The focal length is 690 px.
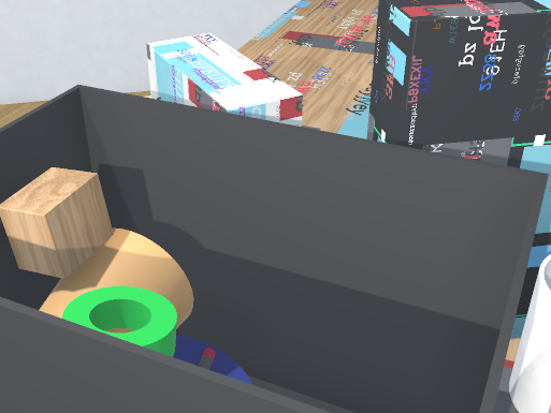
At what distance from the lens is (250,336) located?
0.509 m

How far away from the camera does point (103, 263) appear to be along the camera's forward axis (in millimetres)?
409

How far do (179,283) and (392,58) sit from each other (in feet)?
0.647

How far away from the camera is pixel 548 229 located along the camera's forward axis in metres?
0.519

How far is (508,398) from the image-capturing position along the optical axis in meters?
0.521

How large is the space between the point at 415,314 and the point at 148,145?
205 millimetres

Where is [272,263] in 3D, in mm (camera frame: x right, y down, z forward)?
(-2, 38, 465)

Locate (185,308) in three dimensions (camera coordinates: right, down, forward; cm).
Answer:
(-5.7, 6.5, 43.5)

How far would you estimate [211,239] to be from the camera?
1.568 feet

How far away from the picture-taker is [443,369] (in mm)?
450

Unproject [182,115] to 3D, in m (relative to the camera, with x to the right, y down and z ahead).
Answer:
(-0.059, -0.058, 0.435)

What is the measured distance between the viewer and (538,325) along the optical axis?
47.1 cm

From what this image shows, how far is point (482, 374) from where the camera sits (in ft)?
1.439

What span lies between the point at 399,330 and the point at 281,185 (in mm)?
122

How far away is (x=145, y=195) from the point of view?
1.585 ft
